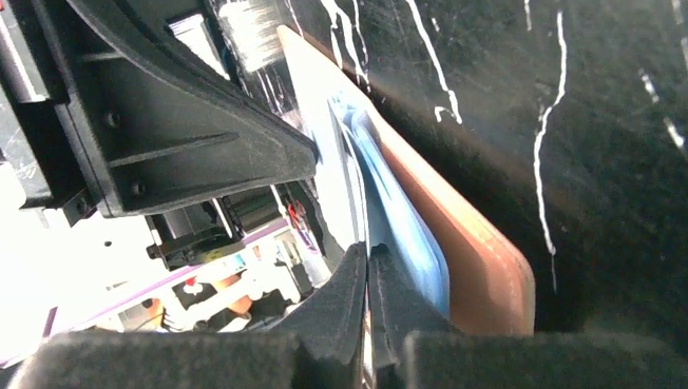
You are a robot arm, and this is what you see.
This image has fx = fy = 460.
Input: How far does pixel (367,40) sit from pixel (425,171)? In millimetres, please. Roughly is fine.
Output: Approximately 38 millimeters.
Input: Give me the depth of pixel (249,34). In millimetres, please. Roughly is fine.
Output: Approximately 291 millimeters.
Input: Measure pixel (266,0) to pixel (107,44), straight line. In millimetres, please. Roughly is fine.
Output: Approximately 71 millimeters.
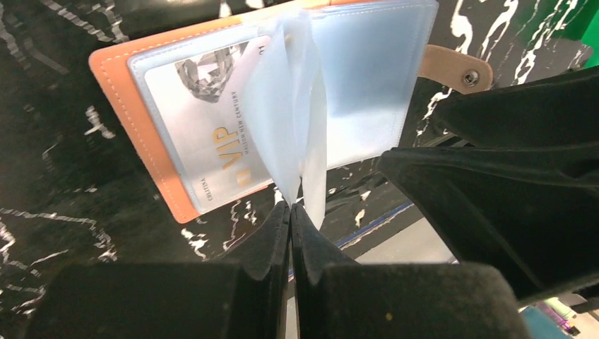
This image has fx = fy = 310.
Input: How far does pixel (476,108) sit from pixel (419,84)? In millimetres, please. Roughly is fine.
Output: Approximately 60 millimeters.
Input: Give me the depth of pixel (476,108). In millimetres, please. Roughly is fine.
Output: Approximately 164 millimeters.
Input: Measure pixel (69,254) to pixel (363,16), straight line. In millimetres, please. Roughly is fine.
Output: Approximately 192 millimeters.
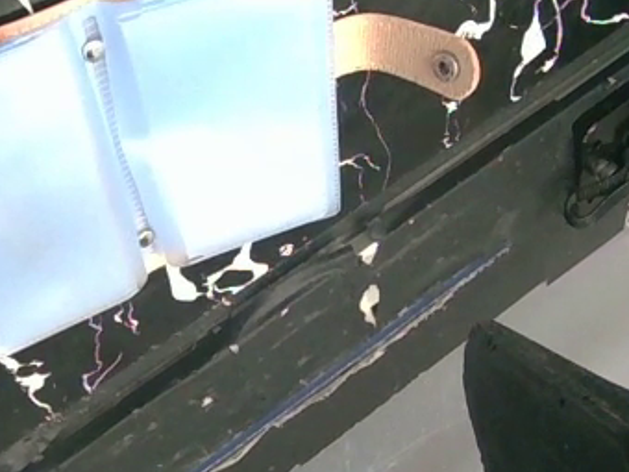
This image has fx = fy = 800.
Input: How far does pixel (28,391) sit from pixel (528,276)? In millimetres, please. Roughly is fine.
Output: Approximately 290 millimeters.
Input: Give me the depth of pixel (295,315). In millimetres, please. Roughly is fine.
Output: Approximately 355 millimeters.
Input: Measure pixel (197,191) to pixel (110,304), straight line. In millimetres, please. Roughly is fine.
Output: Approximately 49 millimeters.
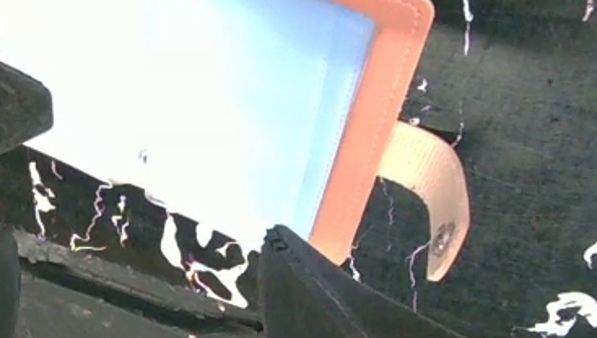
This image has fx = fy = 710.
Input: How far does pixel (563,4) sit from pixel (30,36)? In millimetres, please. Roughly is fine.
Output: Approximately 171 millimeters.
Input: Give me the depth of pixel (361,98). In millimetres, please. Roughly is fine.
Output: Approximately 222 millimeters.
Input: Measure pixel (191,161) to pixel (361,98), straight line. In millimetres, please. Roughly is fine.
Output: Approximately 69 millimeters.
